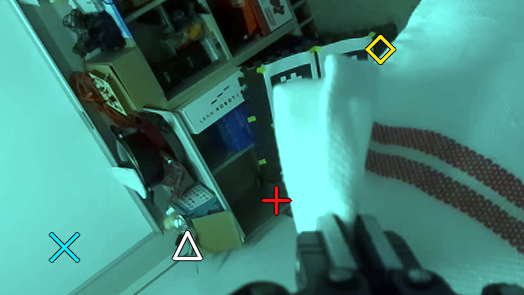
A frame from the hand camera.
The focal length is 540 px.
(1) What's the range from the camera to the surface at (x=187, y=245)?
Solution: 2.57 metres
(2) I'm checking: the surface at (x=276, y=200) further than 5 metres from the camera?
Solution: nope
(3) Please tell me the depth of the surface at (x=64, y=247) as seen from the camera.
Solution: 2.51 metres
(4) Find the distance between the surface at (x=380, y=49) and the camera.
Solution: 2.09 metres
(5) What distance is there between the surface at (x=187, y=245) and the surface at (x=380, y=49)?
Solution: 1.25 metres
